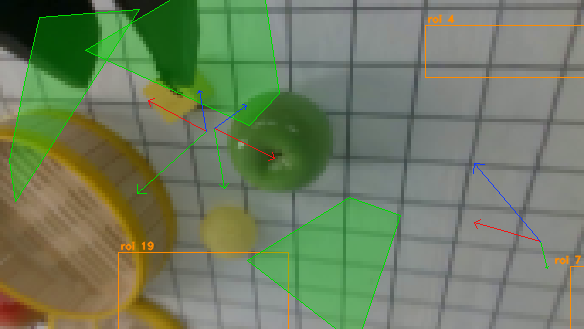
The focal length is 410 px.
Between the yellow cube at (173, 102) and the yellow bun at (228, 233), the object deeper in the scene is the yellow bun.
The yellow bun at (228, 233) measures 5.3 centimetres across.
